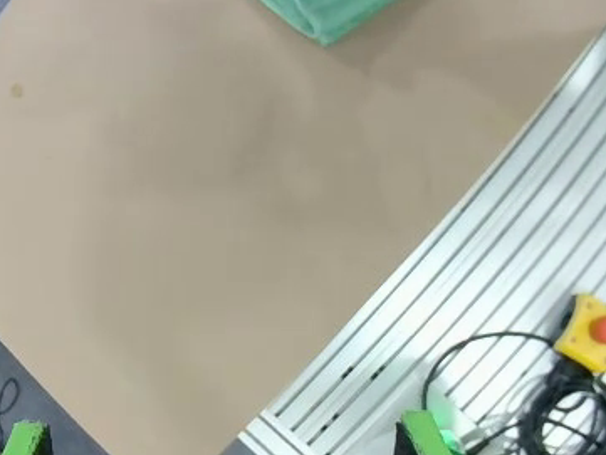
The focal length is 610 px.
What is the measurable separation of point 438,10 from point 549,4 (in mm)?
135

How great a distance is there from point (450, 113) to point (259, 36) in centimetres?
23.1

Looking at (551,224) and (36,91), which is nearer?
(36,91)

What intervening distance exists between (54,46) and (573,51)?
2.053 feet

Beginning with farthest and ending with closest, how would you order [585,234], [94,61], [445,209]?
1. [585,234]
2. [94,61]
3. [445,209]

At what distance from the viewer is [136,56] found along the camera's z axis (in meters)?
0.690

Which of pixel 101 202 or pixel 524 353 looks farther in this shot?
pixel 524 353

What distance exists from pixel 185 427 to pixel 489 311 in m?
0.416

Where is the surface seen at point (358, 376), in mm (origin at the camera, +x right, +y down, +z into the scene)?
(76, 197, 794)

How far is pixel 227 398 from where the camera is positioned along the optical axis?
0.673 metres

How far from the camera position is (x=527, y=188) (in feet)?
2.543

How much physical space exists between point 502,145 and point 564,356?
302mm

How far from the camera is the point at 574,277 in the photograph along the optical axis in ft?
2.524

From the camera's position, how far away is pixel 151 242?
0.686 m

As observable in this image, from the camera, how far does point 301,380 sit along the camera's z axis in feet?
2.631

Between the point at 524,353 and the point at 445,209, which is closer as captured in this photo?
the point at 445,209

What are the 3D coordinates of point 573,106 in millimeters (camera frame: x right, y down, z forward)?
(372, -167, 770)

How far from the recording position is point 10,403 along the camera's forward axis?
1.645 meters

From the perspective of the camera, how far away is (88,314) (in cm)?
69.2

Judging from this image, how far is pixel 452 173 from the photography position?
2.137 ft

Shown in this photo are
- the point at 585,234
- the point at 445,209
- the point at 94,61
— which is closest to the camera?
the point at 445,209

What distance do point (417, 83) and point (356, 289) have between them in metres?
0.237

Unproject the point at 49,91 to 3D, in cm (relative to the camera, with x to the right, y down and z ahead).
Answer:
(-31.1, -17.4, 70.2)
